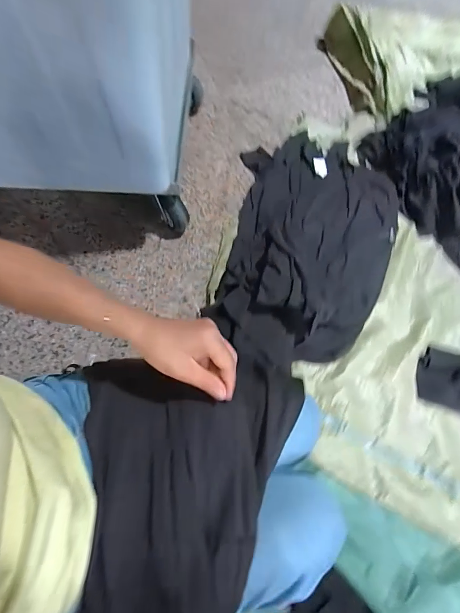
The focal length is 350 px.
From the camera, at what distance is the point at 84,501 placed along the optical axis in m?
0.358

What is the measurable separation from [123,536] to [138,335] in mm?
210

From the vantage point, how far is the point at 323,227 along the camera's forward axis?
90.6cm

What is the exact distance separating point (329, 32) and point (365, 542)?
1.632 metres

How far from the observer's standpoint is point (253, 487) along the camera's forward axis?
388mm

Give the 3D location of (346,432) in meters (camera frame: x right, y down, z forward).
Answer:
(0.264, 0.287, 0.790)

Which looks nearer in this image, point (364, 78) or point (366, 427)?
point (366, 427)

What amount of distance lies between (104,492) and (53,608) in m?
0.100

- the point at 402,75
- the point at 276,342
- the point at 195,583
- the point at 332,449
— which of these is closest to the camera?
the point at 195,583

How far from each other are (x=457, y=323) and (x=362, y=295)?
0.888 ft

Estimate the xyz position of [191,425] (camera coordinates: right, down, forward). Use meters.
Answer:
(-0.046, 0.143, 0.418)

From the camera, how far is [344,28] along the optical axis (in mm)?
1259

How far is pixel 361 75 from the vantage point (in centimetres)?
130.1

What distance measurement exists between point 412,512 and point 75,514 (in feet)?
2.296

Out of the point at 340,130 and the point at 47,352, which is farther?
the point at 340,130

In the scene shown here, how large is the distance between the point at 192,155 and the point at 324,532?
3.695 ft

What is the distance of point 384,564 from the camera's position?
2.277 feet

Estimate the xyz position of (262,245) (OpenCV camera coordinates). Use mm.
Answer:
(86, -162, 921)

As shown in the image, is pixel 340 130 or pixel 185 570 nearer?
pixel 185 570

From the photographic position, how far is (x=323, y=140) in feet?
3.830

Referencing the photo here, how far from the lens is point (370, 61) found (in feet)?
4.144

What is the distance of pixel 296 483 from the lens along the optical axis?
0.439 m

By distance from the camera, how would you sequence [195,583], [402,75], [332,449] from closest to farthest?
[195,583], [332,449], [402,75]
